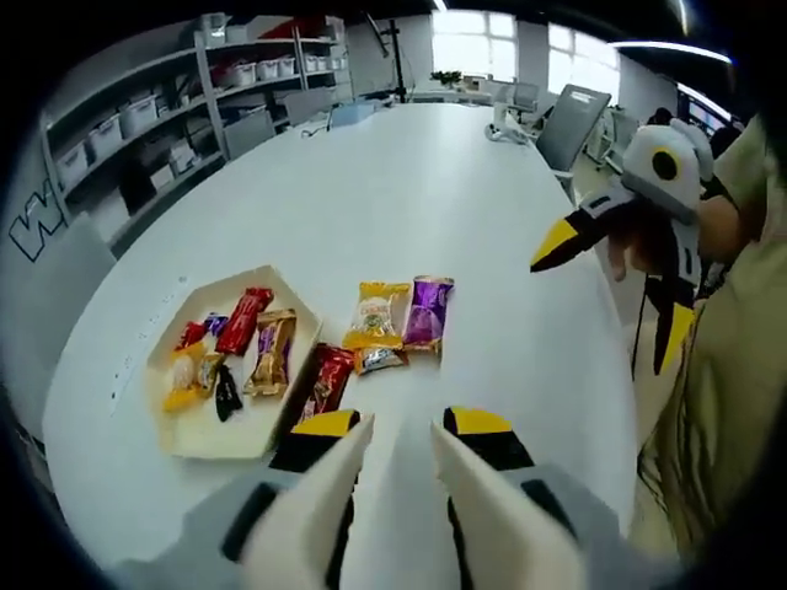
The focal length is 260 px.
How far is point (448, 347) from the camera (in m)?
0.206
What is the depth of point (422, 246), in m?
0.294
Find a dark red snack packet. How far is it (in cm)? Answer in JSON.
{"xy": [335, 361], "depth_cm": 19.1}
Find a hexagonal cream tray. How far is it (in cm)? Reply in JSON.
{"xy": [203, 436], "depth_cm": 15.1}
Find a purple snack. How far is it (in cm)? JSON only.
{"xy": [431, 291], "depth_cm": 22.7}
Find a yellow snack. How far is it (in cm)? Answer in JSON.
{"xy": [373, 331], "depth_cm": 20.6}
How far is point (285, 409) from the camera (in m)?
0.155
